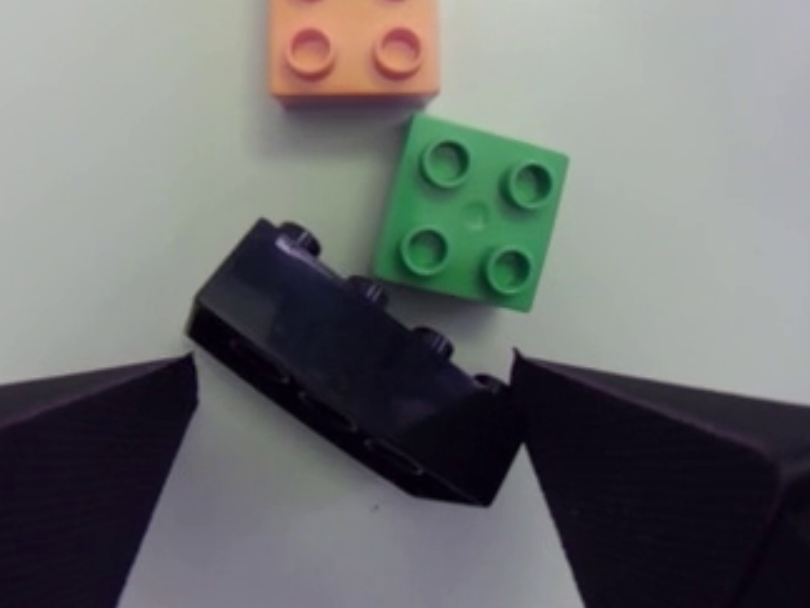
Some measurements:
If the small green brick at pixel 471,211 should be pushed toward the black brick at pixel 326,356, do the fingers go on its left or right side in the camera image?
right
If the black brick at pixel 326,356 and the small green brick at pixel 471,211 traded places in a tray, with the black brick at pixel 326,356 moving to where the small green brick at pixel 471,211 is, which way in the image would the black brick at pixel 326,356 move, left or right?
right
